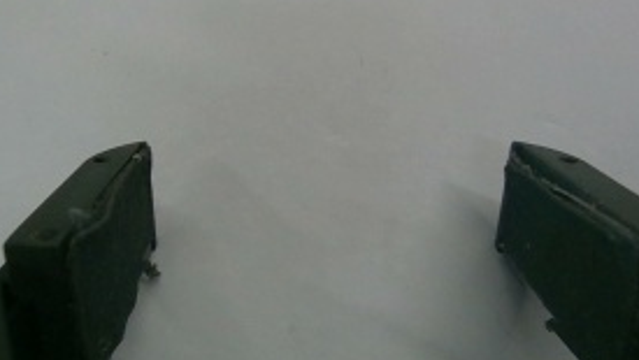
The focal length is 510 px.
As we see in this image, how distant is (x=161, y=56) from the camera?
0.132m

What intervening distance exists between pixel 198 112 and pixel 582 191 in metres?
0.087

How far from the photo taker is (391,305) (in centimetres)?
11.2

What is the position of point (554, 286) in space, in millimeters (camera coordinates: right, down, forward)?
(37, 17, 84)

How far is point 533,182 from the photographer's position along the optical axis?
0.286 feet

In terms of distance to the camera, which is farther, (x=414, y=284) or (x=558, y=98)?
(x=558, y=98)

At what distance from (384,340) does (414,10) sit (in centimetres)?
9.1

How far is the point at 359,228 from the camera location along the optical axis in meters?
0.118

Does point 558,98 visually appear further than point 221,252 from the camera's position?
Yes

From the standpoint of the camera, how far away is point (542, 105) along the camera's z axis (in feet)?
0.444

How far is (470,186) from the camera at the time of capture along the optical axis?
0.125 meters

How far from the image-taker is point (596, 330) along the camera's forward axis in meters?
0.075

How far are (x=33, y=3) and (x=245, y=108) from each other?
0.234ft

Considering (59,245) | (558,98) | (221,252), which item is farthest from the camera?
(558,98)

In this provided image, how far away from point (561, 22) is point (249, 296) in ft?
0.382

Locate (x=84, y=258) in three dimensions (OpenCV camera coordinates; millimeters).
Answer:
(-31, 10, 65)

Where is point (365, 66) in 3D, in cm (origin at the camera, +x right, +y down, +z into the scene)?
(1.2, -3.1, 13.6)

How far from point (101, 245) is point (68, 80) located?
0.252ft

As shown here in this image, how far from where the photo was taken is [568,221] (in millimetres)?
80

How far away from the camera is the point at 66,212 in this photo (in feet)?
0.219

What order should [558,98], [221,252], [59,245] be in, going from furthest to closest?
1. [558,98]
2. [221,252]
3. [59,245]

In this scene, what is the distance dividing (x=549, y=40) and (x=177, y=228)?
0.372ft
